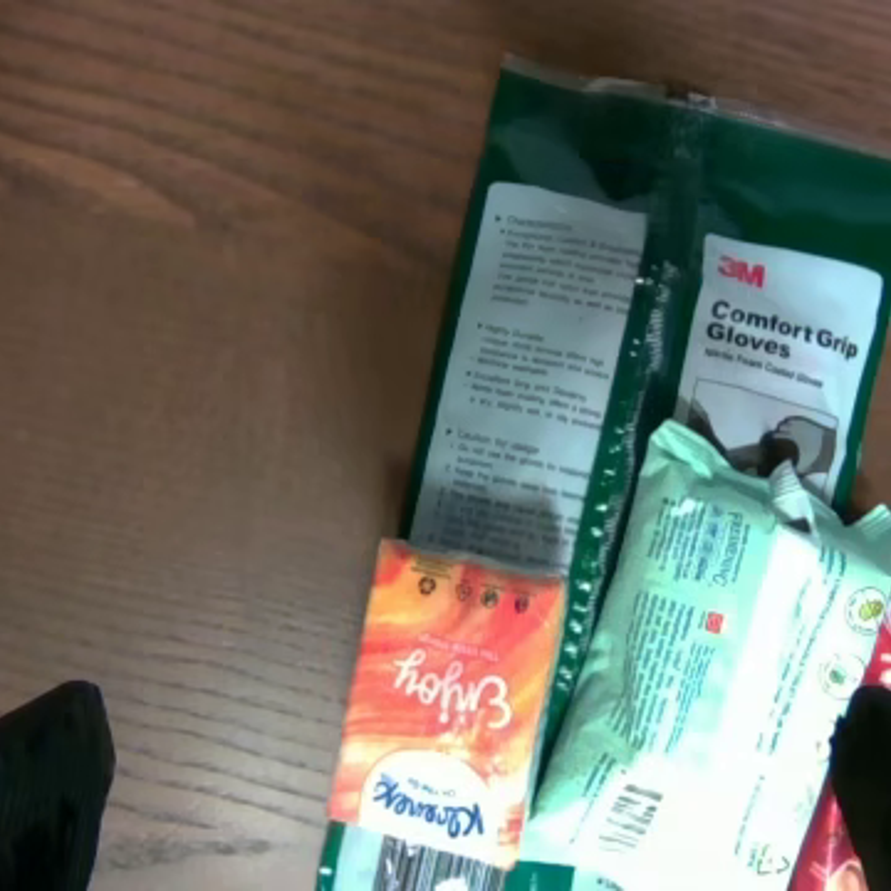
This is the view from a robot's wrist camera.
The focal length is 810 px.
### With the gripper fingers opening to 10 centimetres, is the orange tissue packet at pixel (451, 679) narrow enough to fit between them?
Yes

### With the orange tissue packet at pixel (451, 679) as the goal, is the required motion of the pale green wipes packet at pixel (753, 582) to the left or to the right in the image?
left

